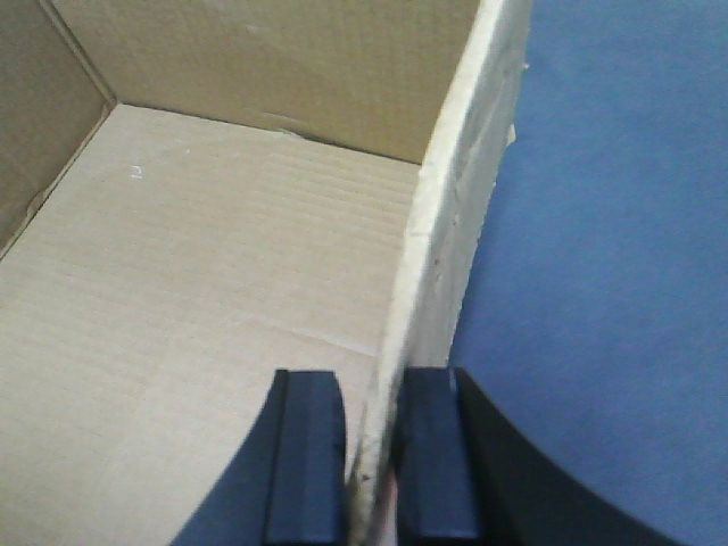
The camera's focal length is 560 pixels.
more distant of the spot at (629, 501) / the spot at (427, 35) = The spot at (629, 501)
the spot at (629, 501) to the spot at (217, 521) straight line = 41.3 centimeters
the spot at (297, 510) camera depth = 7.3 centimeters
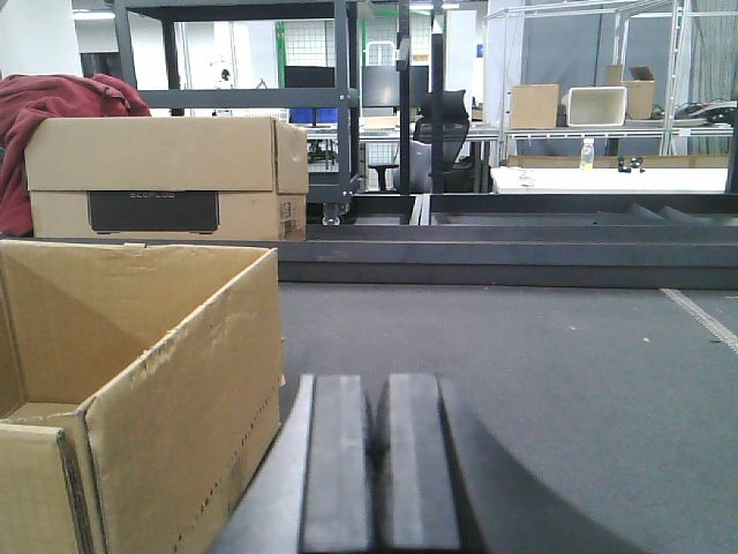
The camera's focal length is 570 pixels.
more distant of the spot at (379, 379) / the spot at (604, 185) = The spot at (604, 185)
the spot at (645, 391) to the spot at (379, 379) straight line = 30.2 centimeters
the spot at (254, 299) camera depth = 49.4 centimeters
